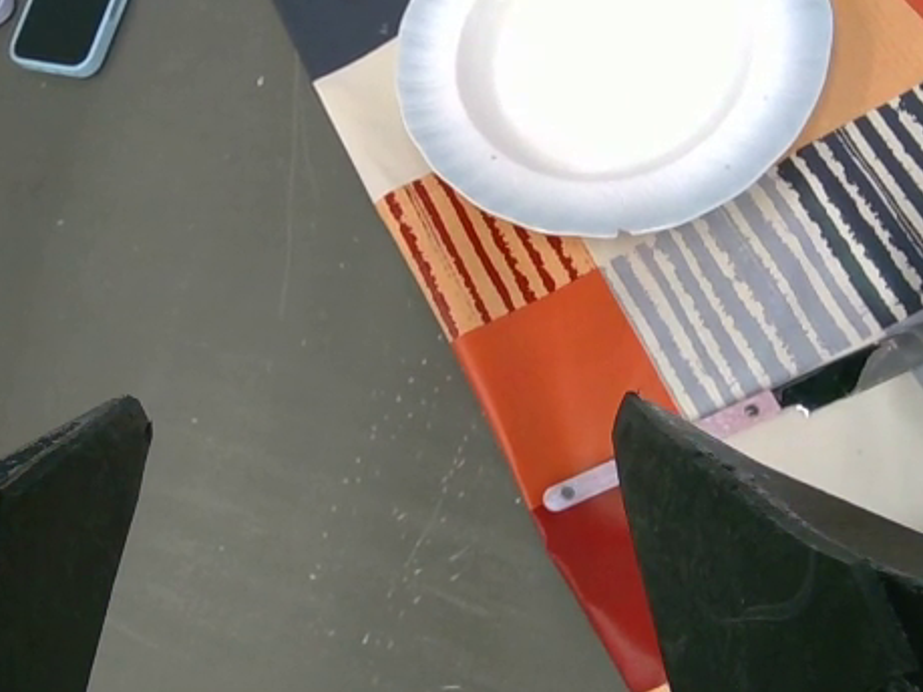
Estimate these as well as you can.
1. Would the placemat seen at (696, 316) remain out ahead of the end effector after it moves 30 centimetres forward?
no
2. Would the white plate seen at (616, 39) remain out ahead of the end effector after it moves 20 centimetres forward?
yes
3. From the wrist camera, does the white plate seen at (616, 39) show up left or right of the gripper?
right
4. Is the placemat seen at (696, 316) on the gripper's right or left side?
right
